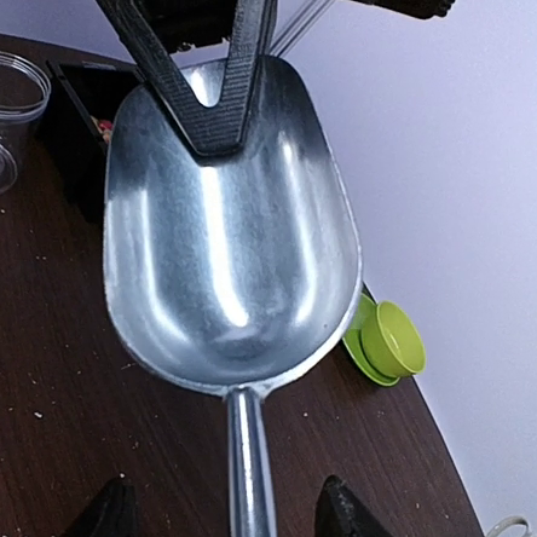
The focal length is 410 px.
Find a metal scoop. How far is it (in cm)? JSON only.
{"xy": [232, 257], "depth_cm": 11.5}
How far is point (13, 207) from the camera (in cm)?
32.7
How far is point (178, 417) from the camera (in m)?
0.32
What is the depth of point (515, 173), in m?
0.48
